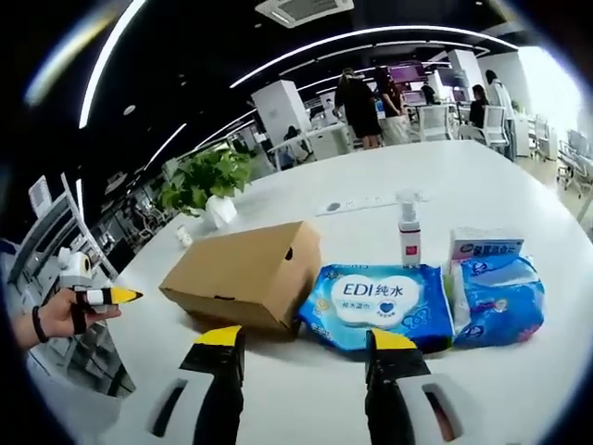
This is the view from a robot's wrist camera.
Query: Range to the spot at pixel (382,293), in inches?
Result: 8.4 in.
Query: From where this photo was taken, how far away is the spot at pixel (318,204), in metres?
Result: 0.557 m.
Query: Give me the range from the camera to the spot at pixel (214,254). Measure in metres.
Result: 0.318 m.
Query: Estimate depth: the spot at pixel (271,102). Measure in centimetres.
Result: 448.4 cm.
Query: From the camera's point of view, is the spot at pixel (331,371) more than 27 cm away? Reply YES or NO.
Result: NO.
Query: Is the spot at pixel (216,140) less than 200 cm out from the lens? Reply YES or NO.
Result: NO.
